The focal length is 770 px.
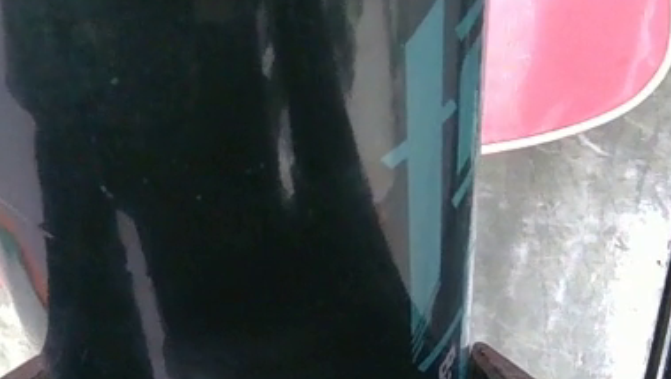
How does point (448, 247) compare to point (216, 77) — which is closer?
point (216, 77)

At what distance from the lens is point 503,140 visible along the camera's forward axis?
27.2 centimetres

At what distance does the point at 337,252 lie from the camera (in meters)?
0.086

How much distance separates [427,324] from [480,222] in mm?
195

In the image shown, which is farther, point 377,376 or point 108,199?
point 377,376

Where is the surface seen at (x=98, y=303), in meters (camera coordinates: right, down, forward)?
(-0.028, 0.013, 0.088)

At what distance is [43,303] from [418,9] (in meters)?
0.056

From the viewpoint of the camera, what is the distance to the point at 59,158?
7.5 centimetres

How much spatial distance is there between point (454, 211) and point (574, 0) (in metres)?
0.194

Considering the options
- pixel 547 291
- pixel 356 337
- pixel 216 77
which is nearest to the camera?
pixel 216 77

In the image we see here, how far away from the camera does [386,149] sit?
8.3 cm

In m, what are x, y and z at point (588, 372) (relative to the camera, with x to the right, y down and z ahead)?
(0.097, 0.070, 0.289)

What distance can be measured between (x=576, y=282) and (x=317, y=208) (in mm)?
228

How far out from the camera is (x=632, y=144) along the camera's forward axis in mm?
284

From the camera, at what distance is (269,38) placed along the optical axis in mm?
71

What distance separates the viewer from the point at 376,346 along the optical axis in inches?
3.80

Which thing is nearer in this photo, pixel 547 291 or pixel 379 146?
pixel 379 146

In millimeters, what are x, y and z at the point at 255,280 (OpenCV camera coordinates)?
(-9, 10, 85)

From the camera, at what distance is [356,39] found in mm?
75

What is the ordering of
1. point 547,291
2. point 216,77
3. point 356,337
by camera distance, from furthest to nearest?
point 547,291 > point 356,337 > point 216,77

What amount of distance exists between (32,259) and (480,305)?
0.229m

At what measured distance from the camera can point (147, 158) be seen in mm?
75

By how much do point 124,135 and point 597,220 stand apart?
24.4 centimetres
